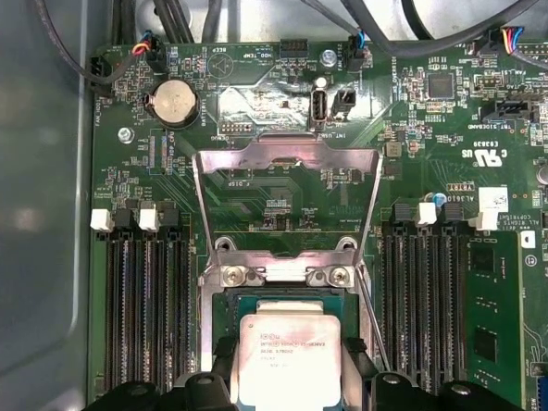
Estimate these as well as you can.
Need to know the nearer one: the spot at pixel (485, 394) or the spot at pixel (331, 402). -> The spot at pixel (485, 394).
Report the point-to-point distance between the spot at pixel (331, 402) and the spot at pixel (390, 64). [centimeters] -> About 15.3 cm.
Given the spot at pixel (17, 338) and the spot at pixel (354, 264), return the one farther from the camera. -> The spot at pixel (354, 264).
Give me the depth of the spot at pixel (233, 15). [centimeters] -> About 18.9 cm.
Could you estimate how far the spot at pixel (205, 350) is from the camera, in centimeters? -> About 16.2 cm.
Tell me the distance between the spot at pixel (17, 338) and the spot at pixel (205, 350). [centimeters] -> About 7.2 cm.
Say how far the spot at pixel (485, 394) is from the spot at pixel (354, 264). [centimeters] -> About 7.0 cm.
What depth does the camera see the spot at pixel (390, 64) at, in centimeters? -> About 17.2 cm.
